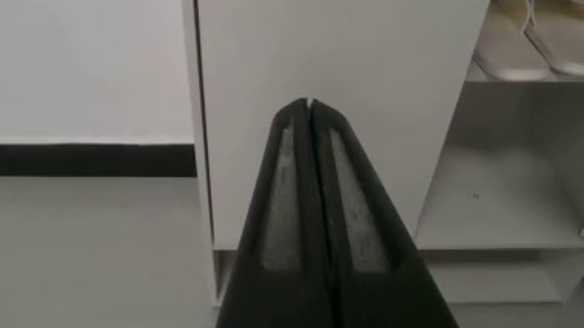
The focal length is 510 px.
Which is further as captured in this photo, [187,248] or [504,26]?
[187,248]

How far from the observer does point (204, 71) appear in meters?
0.459

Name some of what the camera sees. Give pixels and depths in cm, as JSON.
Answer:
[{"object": "beige slippers", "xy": [547, 31], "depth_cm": 63.3}]

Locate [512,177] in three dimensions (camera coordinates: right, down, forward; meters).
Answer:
(0.332, 0.020, 0.785)

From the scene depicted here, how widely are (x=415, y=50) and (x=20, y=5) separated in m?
0.569

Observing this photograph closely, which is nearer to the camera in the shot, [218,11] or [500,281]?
[218,11]

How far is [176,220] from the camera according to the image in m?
0.859

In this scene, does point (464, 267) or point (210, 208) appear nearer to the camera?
point (210, 208)

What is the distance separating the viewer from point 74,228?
32.96 inches

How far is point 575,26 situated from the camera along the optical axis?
25.38 inches

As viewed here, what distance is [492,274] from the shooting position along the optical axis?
81.6cm

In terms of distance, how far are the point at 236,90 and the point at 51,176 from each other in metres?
0.576

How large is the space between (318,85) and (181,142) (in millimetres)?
456

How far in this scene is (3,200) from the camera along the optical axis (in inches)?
33.98

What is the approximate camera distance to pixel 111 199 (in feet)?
2.883

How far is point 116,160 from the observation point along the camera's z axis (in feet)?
2.913

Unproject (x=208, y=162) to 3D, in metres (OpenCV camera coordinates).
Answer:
(-0.089, -0.002, 0.534)

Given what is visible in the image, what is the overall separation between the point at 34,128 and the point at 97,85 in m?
0.150
